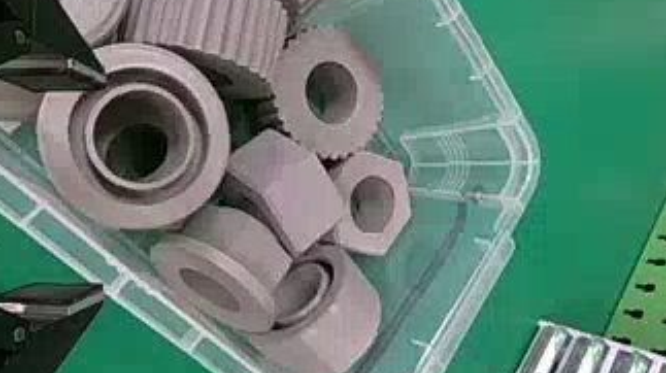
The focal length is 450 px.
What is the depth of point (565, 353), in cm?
53.8
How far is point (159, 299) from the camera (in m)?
0.209
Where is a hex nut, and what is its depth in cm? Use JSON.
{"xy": [370, 180], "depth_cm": 40.1}
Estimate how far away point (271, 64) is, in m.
0.280
